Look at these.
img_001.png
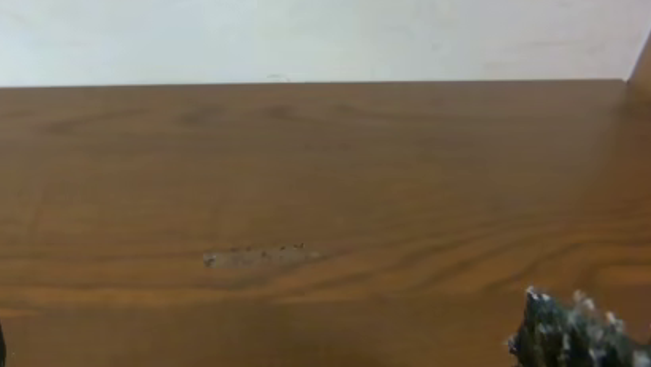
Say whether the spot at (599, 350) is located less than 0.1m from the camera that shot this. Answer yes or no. yes
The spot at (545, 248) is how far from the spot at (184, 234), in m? 0.265m
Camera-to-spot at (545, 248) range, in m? 0.405m
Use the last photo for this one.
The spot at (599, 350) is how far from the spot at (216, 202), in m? 0.350m
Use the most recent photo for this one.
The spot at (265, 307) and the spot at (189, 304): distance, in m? 0.048m
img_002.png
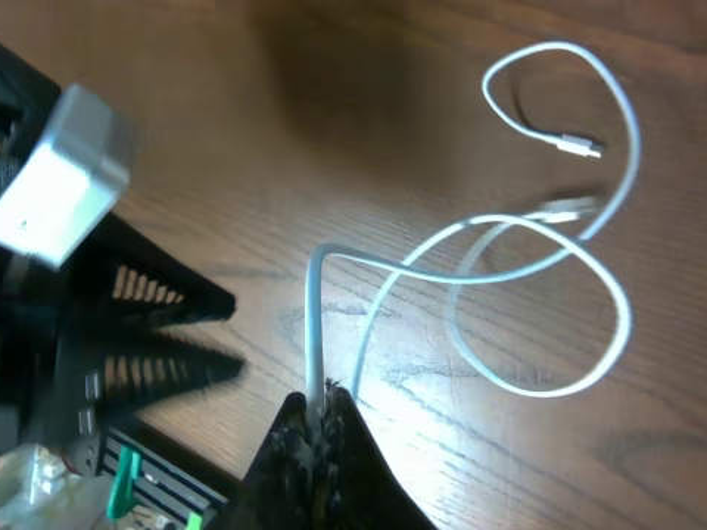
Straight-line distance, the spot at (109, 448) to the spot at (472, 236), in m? 0.397m
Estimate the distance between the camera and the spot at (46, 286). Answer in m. 0.167m
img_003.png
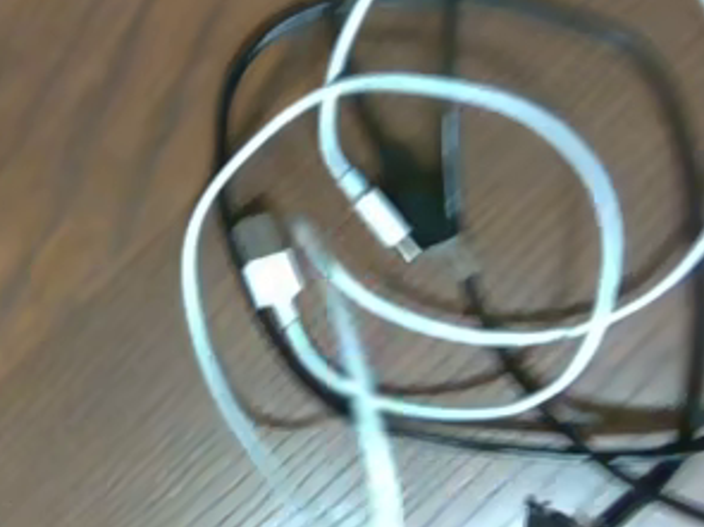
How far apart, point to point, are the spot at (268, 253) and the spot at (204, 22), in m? 0.071m
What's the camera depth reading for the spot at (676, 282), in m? 0.241m
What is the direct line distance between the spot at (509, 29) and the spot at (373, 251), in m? 0.073m
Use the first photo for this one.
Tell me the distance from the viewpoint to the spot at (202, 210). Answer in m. 0.396m
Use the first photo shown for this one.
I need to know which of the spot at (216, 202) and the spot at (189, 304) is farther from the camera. the spot at (216, 202)
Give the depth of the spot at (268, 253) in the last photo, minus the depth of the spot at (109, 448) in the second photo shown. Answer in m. -0.210m
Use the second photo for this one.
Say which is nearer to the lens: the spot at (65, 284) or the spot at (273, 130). the spot at (65, 284)
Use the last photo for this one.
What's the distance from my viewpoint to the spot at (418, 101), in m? 0.235m
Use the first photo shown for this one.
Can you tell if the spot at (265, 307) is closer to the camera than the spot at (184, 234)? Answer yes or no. yes
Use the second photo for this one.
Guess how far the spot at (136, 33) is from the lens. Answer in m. 0.386m
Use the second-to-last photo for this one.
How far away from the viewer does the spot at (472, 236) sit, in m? 0.324m
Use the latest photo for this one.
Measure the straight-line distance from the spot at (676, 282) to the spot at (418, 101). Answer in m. 0.092m
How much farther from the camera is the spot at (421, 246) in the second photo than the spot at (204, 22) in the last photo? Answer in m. 0.104m
